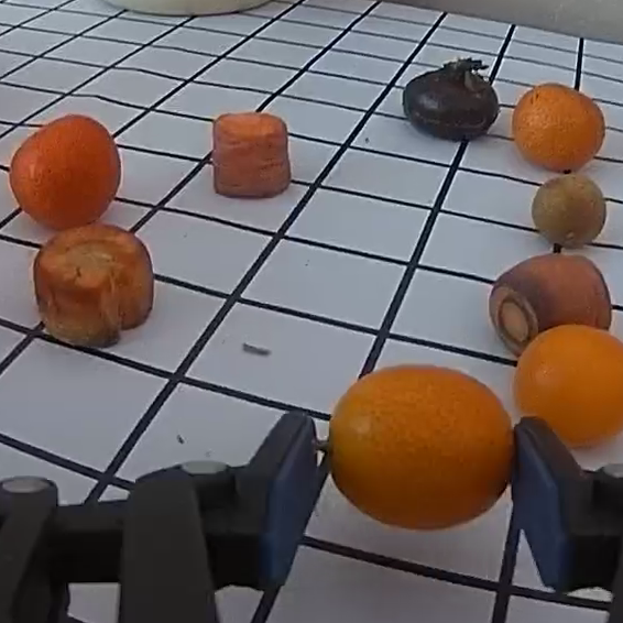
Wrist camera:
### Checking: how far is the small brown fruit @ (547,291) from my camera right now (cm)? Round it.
~23 centimetres

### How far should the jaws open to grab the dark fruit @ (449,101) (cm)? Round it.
~4 centimetres

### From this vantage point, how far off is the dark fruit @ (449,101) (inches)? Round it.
~14 inches

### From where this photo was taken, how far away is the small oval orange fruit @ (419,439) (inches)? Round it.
~5 inches

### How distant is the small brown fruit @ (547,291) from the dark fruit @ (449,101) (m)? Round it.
~0.15 metres

